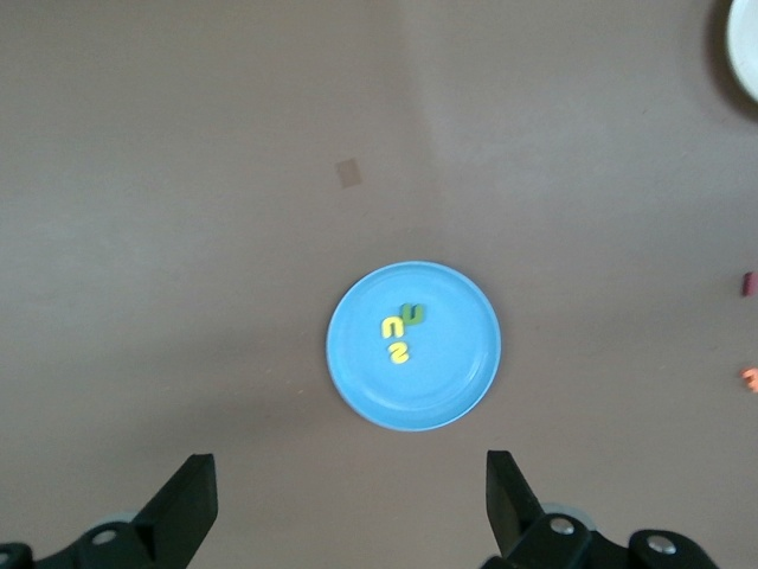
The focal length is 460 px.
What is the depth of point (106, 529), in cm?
10.4
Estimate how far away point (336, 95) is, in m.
0.52
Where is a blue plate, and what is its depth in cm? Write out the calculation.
Pixel: (415, 331)
Edge pixels: (327, 346), (500, 346)
Size in the image = 500 - 327 = 173 px
Actual size ≈ 20.0 cm
Depth = focal length * actual size / size in the image = 460 * 20.0 / 173 = 53.2 cm
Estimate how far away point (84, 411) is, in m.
0.56
